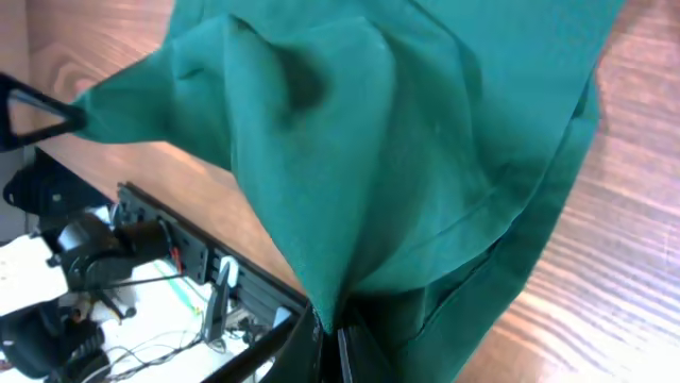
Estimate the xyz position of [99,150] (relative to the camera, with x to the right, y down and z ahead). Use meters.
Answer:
(-0.434, -0.074, 0.626)

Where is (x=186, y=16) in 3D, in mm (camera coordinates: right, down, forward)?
(-189, -219, 430)

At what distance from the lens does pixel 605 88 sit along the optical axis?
23.7 cm

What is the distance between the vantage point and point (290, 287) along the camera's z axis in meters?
0.425

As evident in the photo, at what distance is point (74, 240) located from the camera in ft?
1.275

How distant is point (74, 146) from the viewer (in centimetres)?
67.8

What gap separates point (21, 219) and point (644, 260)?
2627 mm

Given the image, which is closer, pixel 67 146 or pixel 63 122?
pixel 63 122

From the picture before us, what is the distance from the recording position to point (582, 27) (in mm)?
231

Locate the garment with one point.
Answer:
(404, 149)

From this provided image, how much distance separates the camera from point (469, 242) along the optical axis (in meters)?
0.259

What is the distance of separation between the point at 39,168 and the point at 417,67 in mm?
2212

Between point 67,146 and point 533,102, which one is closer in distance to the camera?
point 533,102

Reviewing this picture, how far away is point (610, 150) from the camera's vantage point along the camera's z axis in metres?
0.241

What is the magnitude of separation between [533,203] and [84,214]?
0.494m

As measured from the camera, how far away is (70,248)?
382 millimetres

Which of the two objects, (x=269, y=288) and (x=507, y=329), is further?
(x=269, y=288)

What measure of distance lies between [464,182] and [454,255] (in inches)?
2.22
